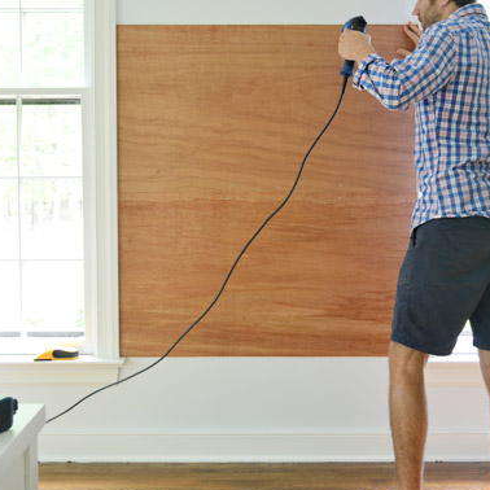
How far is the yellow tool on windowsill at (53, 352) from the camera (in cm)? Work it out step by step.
Opposite edges: (33, 358), (79, 356)
True span ≈ 18.7 cm
Span in the image = √((79 - 33)² + (358 - 356)²) = 46 px
Focal length ≈ 620 px
Distance from the camera = focal length × true span / span in the image = 620 × 18.7 / 46 = 252.0 cm
